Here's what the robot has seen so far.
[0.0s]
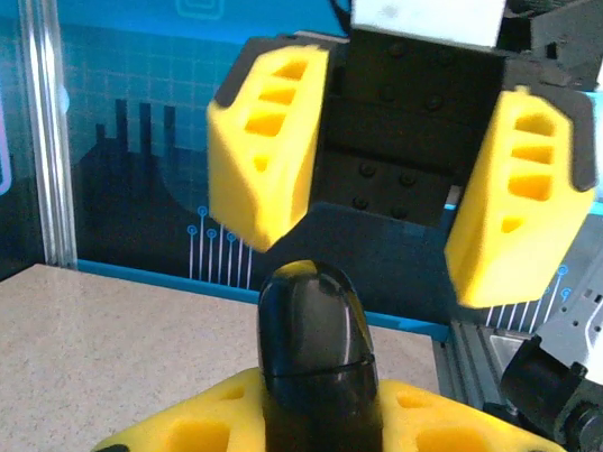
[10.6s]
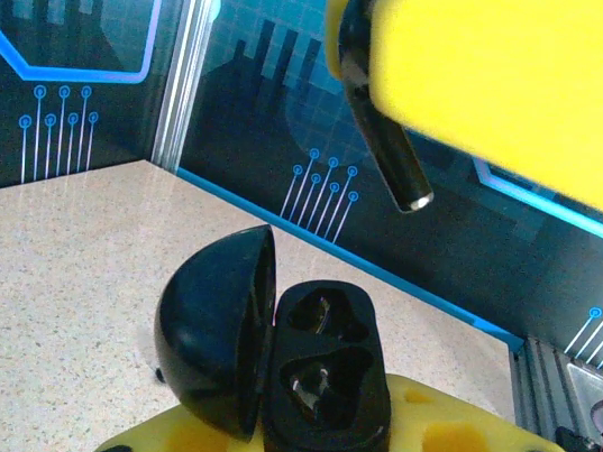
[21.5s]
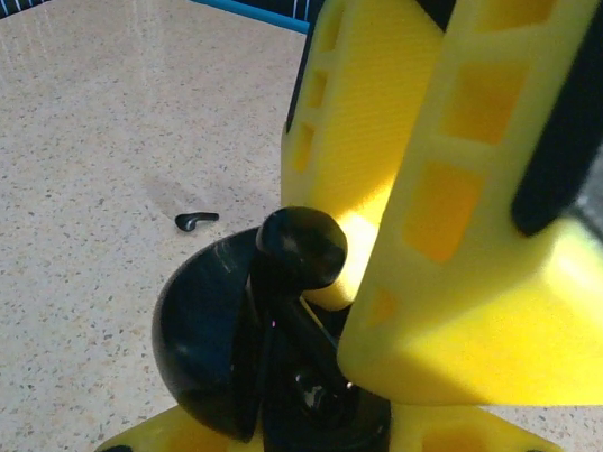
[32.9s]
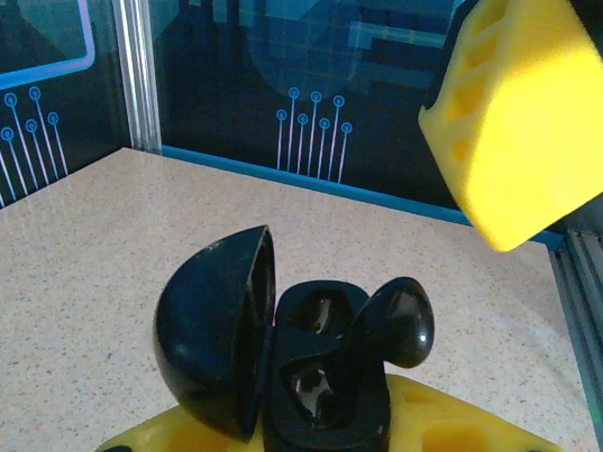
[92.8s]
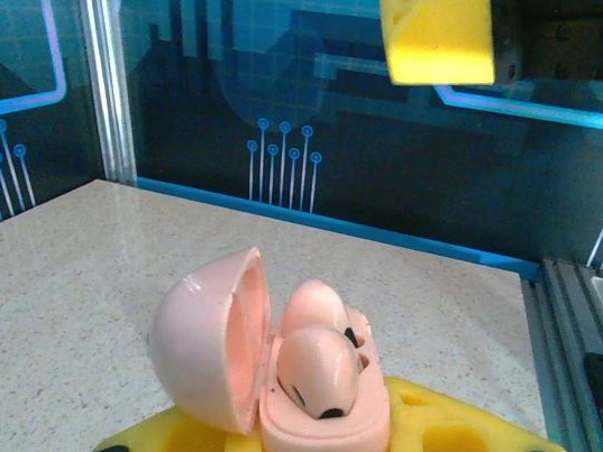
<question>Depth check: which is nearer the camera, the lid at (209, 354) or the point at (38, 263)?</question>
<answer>the lid at (209, 354)</answer>
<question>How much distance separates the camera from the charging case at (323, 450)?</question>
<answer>5.7 cm</answer>
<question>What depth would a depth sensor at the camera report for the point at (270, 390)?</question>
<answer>6.6 cm</answer>
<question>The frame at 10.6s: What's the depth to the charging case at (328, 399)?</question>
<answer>7.2 cm</answer>
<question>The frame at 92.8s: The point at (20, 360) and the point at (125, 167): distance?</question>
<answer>46.8 cm</answer>
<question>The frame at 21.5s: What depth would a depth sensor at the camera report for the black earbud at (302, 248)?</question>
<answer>7.3 cm</answer>
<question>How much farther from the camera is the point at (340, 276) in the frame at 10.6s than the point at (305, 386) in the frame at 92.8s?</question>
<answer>61.4 cm</answer>
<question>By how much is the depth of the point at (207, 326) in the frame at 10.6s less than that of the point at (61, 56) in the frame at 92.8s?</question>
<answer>61.0 cm</answer>
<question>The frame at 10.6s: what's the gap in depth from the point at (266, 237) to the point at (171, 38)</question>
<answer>66.7 cm</answer>
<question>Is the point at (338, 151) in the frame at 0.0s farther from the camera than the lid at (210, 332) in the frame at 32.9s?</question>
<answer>yes</answer>
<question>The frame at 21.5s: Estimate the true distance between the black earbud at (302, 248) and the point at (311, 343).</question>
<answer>1.6 cm</answer>
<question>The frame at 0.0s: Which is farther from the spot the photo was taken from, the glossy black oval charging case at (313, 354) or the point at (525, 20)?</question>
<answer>the point at (525, 20)</answer>
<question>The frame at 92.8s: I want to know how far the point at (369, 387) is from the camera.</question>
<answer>6.8 cm</answer>
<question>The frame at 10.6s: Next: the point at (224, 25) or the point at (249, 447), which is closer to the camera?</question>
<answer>the point at (249, 447)</answer>
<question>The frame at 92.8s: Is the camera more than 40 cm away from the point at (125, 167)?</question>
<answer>yes</answer>
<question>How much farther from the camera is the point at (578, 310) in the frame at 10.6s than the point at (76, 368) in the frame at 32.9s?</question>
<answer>28.6 cm</answer>
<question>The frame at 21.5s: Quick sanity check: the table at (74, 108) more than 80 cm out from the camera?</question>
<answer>no</answer>
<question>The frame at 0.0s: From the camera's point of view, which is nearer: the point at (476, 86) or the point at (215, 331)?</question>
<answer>the point at (476, 86)</answer>
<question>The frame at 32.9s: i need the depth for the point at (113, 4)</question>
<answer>68.7 cm</answer>
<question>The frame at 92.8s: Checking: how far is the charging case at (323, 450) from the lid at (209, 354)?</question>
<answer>2.0 cm</answer>
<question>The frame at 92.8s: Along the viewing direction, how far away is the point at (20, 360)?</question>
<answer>40.0 cm</answer>
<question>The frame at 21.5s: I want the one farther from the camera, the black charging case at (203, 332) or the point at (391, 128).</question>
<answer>the point at (391, 128)</answer>
